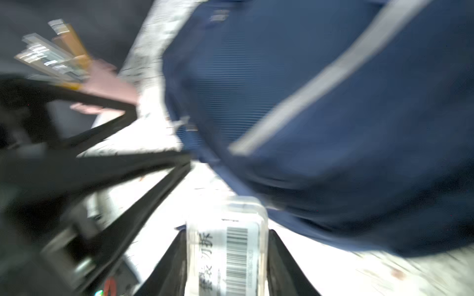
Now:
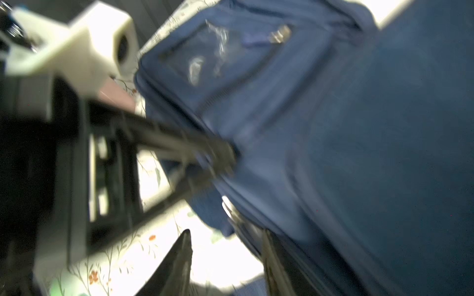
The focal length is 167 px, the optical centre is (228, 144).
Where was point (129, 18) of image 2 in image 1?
moved
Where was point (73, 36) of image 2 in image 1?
moved
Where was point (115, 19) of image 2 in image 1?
moved
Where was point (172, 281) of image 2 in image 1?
on the gripper
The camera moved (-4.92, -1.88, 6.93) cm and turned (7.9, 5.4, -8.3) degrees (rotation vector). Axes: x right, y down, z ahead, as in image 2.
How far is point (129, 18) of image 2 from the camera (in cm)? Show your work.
Match in image 1: it moved, so can't triangulate
Depth: about 11.4 cm
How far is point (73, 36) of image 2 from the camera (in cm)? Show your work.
Match in image 1: it moved, so can't triangulate
Depth: about 9.3 cm
